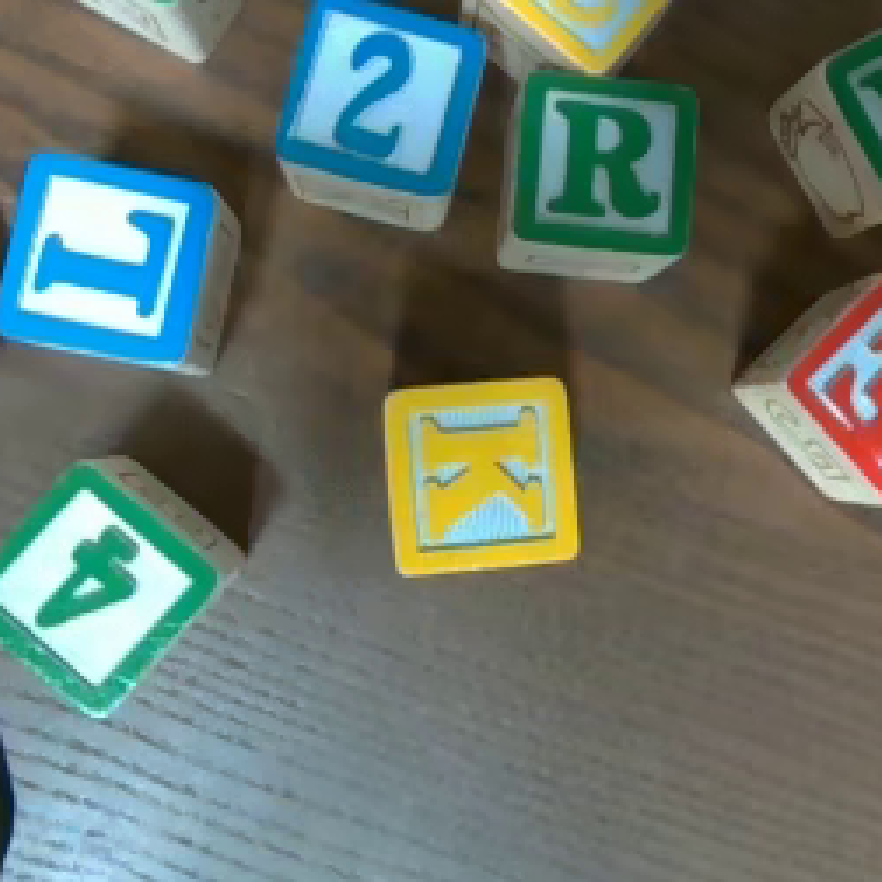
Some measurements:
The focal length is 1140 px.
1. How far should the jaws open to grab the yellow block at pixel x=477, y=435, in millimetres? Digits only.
29
